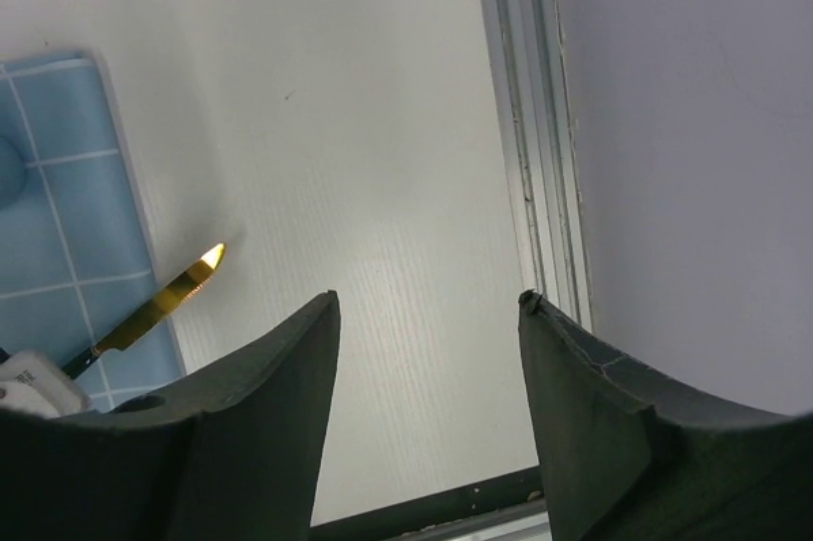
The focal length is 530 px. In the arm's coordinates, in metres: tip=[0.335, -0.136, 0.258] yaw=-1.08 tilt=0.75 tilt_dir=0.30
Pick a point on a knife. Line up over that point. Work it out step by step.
Knife: pixel (192, 279)
Going straight down, the gripper lands at: (372, 212)
Offset right in the image: about -0.126 m
Offset up in the image: about -0.044 m
Image right, in the arm's axes = (cos(yaw), sin(yaw)) = (cos(-1.08), sin(-1.08)) = (0.471, -0.882)
Image up, in the arm's axes = (-sin(yaw), cos(yaw)) = (0.882, 0.471)
Move = offset right * image right + offset up * image up = -0.126 * (0.471, -0.882) + (-0.044) * (0.882, 0.471) = (-0.098, 0.090) m
Target = tip + move = (0.335, -0.136) + (-0.098, 0.090) = (0.237, -0.046) m
Length of the move = sqrt((-0.098)^2 + 0.090^2) = 0.133 m
Lined up to begin with (within 0.02 m)? 0.133 >= 0.02, so no
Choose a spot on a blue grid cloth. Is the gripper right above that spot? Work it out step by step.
Blue grid cloth: pixel (76, 271)
Going straight down, the gripper lands at: (372, 212)
Offset right in the image: about -0.202 m
Offset up in the image: about -0.036 m
Image right, in the arm's axes = (cos(yaw), sin(yaw)) = (cos(-1.08), sin(-1.08)) = (0.471, -0.882)
Image up, in the arm's axes = (-sin(yaw), cos(yaw)) = (0.882, 0.471)
Move = offset right * image right + offset up * image up = -0.202 * (0.471, -0.882) + (-0.036) * (0.882, 0.471) = (-0.127, 0.161) m
Target = tip + move = (0.335, -0.136) + (-0.127, 0.161) = (0.208, 0.025) m
Length of the move = sqrt((-0.127)^2 + 0.161^2) = 0.205 m
Lined up (within 0.02 m)? 0.205 >= 0.02, so no
